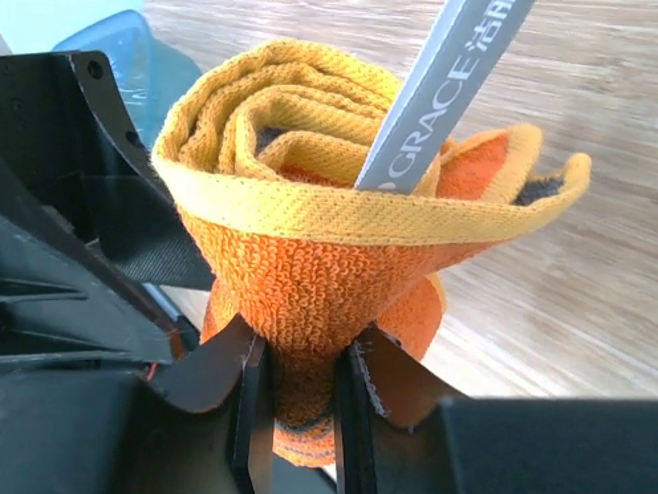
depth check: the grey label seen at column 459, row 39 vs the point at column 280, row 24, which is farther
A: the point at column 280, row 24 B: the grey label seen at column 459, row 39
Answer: A
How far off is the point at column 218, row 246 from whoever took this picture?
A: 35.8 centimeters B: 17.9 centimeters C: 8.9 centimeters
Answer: C
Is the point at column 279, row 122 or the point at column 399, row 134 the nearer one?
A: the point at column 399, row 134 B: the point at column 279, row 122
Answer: A
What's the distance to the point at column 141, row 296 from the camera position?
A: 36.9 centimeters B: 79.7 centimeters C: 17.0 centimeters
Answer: C
